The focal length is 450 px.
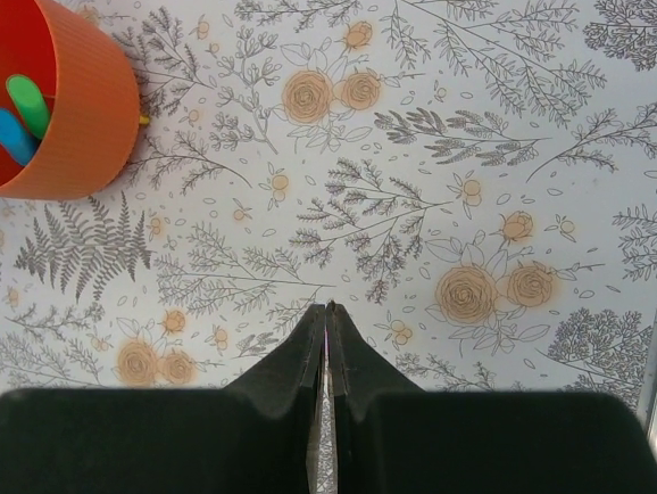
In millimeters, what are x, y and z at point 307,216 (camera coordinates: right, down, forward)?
(-16, -22, 334)

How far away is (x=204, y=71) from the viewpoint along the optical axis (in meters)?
0.358

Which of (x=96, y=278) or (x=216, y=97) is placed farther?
(x=96, y=278)

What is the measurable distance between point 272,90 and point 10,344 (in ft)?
1.152

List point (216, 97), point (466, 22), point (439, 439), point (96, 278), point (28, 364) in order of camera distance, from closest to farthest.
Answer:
1. point (439, 439)
2. point (466, 22)
3. point (216, 97)
4. point (96, 278)
5. point (28, 364)

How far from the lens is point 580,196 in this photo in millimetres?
278

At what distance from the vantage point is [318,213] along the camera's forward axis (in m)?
0.331

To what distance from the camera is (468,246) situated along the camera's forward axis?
29.9 cm

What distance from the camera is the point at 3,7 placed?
0.305m

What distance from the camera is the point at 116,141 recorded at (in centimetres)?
33.5

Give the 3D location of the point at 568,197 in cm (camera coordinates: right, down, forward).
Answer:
(15.2, -3.1, 28.0)

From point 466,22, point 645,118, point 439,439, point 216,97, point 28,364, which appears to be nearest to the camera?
point 439,439

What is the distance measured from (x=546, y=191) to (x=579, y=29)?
0.334ft

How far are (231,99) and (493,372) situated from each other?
0.914 ft

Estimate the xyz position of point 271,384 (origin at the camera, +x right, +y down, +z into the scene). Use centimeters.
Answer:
(-1.0, 2.5, 8.1)

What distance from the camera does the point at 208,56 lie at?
1.169ft

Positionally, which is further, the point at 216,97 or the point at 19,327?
the point at 19,327

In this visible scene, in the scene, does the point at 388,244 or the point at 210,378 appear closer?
the point at 388,244

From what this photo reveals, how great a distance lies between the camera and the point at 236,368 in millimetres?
354

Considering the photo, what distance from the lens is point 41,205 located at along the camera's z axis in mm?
412

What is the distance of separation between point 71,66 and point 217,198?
0.130 metres

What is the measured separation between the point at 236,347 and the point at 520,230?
226mm

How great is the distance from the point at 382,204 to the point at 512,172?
3.44 inches
